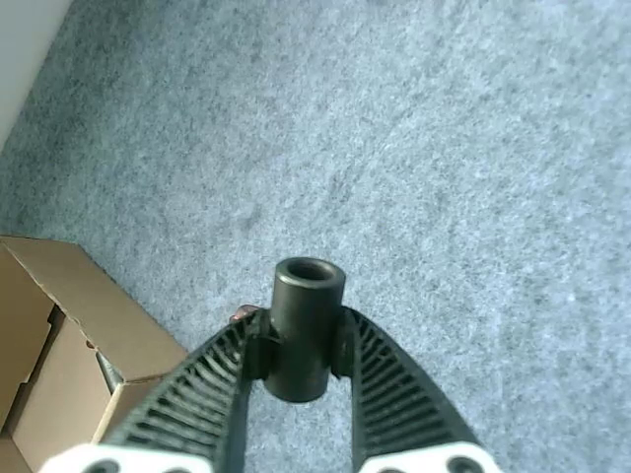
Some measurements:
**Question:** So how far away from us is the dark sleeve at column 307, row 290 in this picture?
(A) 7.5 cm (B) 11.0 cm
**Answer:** B

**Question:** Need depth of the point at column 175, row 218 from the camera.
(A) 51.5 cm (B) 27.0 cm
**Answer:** B

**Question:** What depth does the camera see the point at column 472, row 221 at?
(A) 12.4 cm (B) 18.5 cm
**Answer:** B

